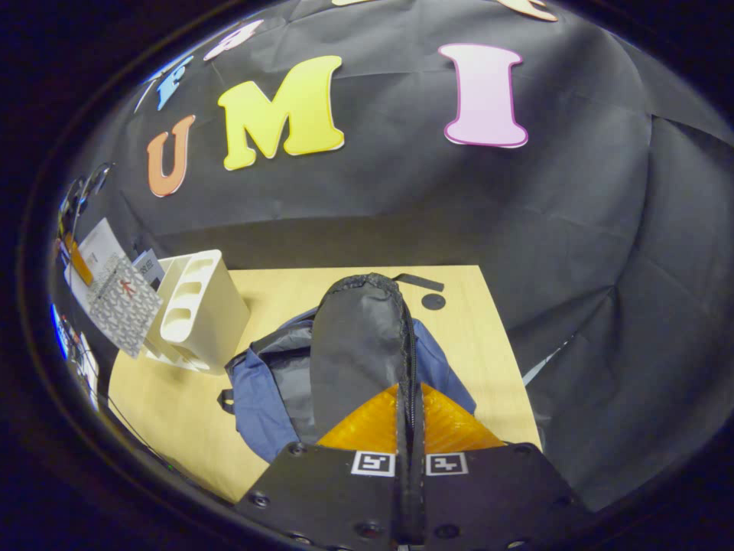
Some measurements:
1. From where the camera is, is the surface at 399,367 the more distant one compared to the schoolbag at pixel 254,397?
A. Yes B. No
B. No
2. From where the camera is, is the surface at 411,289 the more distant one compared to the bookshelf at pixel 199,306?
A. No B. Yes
B. Yes
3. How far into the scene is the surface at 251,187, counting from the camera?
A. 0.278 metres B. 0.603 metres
B. 0.603 metres
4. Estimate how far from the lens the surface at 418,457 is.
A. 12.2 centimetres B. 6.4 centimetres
B. 6.4 centimetres
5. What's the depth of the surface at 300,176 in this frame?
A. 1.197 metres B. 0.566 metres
B. 0.566 metres
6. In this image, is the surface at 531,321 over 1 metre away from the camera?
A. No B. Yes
A. No
